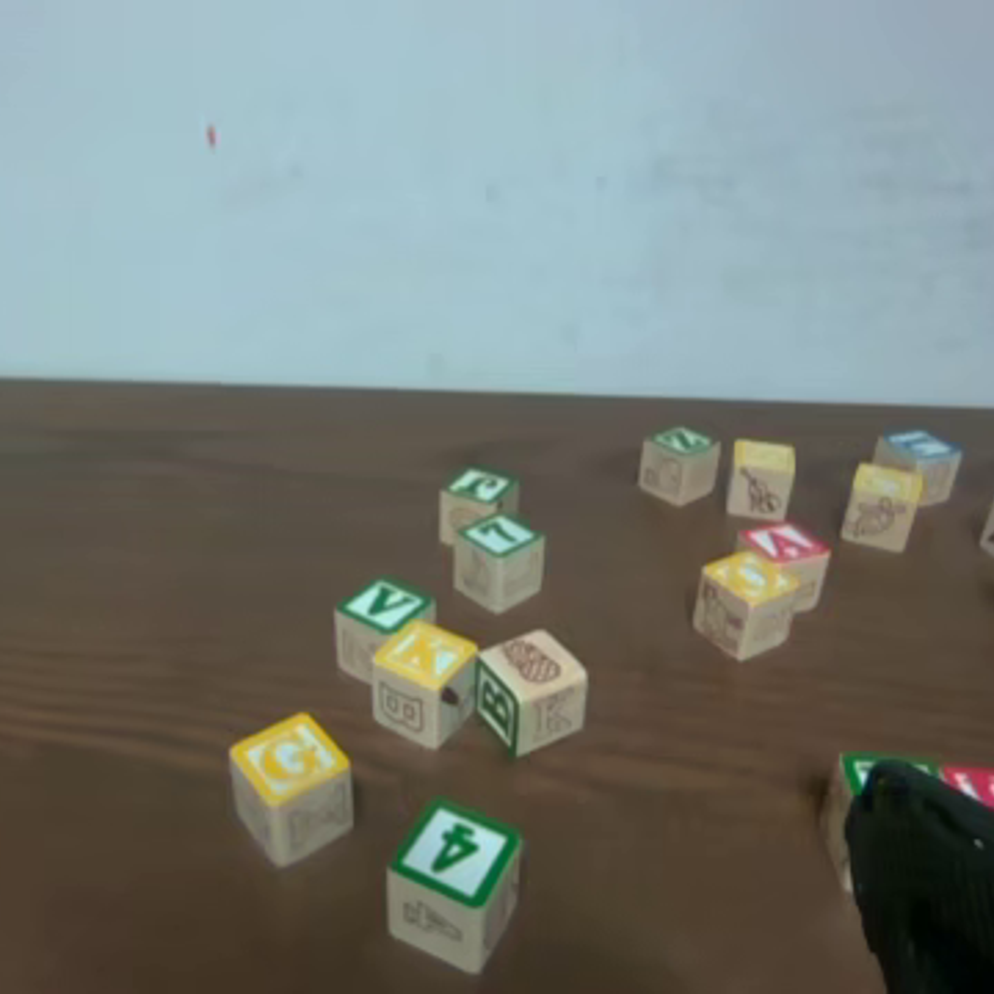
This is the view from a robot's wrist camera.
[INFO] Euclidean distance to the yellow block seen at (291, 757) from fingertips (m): 0.203
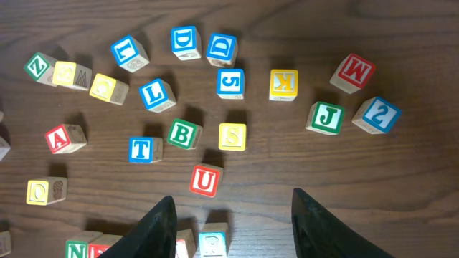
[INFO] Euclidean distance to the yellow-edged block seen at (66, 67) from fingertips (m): 0.312
